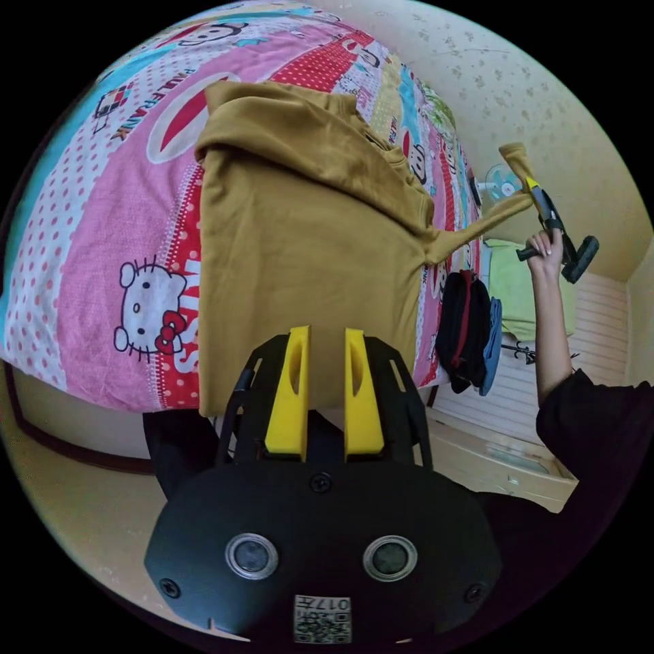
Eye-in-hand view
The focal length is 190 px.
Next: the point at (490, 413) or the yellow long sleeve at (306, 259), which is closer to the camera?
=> The yellow long sleeve at (306, 259)
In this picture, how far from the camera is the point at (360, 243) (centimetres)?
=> 27.3 centimetres
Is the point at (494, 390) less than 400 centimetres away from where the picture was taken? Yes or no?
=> Yes
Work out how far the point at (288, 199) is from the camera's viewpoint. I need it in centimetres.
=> 18.8 centimetres
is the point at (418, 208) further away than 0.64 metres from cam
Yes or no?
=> No
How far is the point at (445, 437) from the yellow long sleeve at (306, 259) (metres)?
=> 2.294 metres
